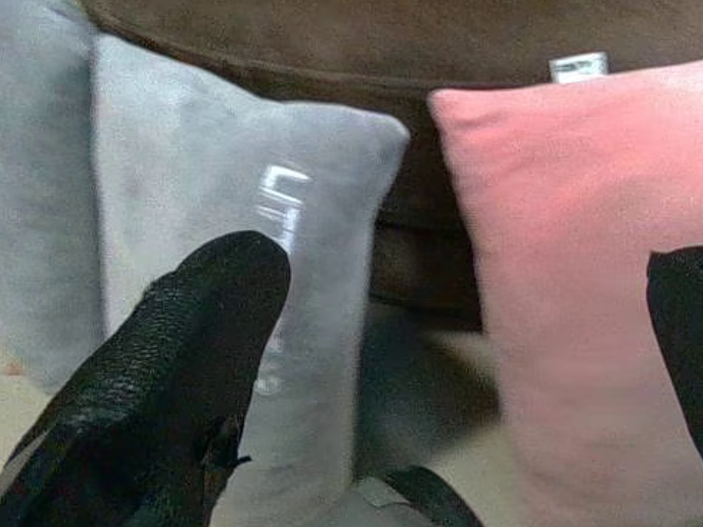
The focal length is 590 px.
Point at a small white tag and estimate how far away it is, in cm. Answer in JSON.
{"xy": [577, 64], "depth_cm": 35.3}
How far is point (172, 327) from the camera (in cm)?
6.7
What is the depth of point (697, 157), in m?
0.338
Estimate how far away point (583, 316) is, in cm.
35.1
